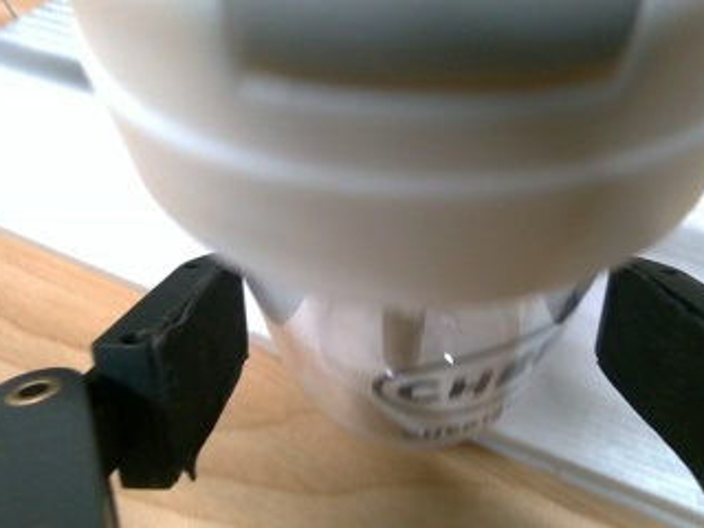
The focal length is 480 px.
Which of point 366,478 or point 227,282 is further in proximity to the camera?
point 366,478

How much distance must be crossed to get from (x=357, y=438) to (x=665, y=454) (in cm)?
8.3

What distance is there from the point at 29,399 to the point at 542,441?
11.2cm

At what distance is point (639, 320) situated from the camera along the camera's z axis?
0.082m

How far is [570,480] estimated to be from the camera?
0.421ft

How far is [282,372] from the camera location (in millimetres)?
158

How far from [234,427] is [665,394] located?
0.386ft

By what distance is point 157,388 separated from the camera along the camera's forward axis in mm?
69

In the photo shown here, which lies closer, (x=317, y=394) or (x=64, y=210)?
(x=317, y=394)

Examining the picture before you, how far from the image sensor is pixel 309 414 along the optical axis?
0.487 feet

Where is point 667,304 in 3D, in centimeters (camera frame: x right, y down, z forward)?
(5.2, 0.7, 7.5)

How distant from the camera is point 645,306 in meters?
0.080

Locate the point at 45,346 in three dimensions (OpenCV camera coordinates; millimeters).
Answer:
(-107, 29, 172)

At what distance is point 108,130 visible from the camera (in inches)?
8.51

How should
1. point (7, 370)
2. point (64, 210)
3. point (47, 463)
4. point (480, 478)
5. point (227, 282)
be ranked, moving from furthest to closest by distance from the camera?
point (64, 210) > point (7, 370) > point (480, 478) > point (227, 282) > point (47, 463)

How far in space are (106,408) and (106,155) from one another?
169 millimetres

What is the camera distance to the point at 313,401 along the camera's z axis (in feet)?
0.479
